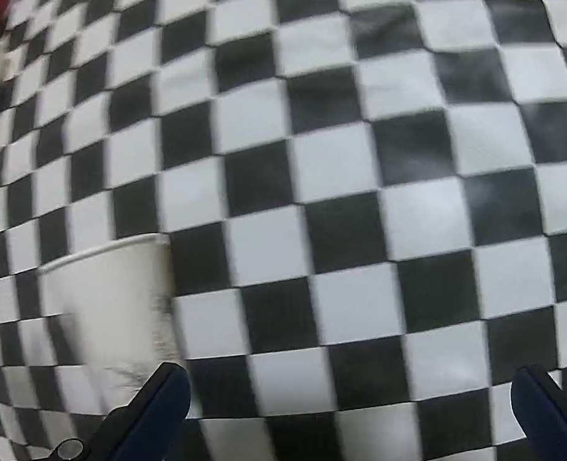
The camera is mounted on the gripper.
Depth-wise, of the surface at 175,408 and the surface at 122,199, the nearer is the surface at 175,408.
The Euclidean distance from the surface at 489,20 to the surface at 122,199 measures 25.5 cm.
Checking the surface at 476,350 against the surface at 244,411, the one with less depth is the surface at 476,350.
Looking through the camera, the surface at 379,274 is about 19.5 cm away.
